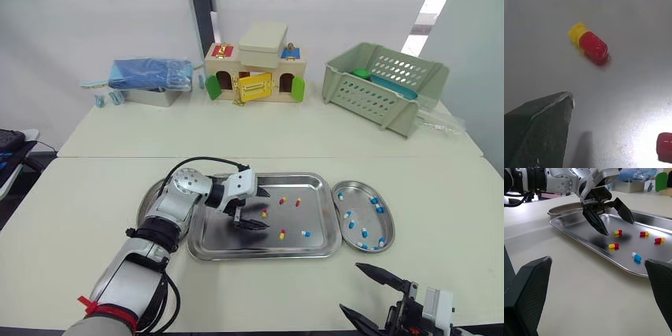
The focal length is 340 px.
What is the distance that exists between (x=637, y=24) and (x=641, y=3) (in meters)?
0.01

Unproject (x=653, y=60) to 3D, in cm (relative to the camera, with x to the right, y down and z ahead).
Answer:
(2.5, -0.9, 12.7)

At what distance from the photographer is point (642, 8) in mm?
140

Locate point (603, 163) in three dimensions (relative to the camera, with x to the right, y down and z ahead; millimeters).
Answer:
(5, 26, 113)

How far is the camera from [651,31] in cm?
13.3

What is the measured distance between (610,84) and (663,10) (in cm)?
3.9

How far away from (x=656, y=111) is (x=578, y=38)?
4.3 cm

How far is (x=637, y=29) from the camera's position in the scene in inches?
5.34

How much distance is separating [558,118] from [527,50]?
5.8cm

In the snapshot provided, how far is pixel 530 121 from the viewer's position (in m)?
0.08

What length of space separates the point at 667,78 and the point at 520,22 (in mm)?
69

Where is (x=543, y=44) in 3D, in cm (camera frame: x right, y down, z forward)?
(-1.7, -1.6, 14.4)

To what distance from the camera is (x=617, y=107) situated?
122 millimetres

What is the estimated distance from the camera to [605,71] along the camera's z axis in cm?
13.0

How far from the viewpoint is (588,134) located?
120mm

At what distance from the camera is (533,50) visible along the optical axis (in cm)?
14.4

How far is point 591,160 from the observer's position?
0.377 ft
